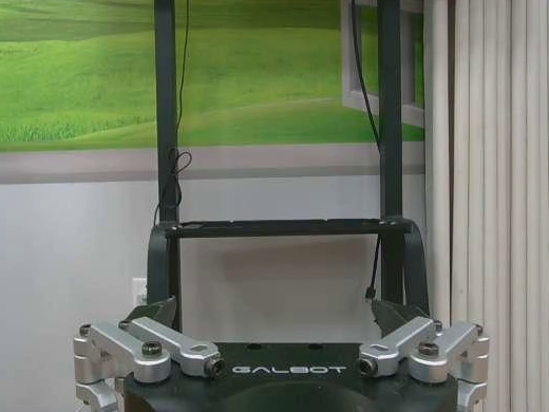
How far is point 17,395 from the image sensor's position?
106.7 centimetres

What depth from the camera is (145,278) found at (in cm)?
106.6

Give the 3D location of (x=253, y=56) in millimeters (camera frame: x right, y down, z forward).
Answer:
(-55, -386, 1065)

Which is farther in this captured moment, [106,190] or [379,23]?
[106,190]

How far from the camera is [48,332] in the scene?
41.98 inches

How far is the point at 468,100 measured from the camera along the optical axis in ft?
3.12

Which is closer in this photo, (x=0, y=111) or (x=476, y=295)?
(x=476, y=295)

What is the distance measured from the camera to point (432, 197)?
97.9 centimetres

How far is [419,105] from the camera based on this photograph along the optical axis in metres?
1.08

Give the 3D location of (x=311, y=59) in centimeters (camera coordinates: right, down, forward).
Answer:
(9.5, -37.7, 107.0)

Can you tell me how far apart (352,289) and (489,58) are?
2.083 feet

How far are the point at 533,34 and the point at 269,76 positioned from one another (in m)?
0.60

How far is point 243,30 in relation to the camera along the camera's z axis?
106.2 cm

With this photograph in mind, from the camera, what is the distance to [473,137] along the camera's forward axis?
0.95 metres

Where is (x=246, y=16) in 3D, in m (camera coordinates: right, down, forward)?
(-0.073, -0.489, 1.062)

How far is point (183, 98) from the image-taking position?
1.06 metres

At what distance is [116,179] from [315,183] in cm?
51.9

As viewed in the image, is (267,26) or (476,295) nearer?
(476,295)

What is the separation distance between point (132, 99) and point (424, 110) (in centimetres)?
75.6

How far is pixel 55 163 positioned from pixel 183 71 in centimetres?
41.4

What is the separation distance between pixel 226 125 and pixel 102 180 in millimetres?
355
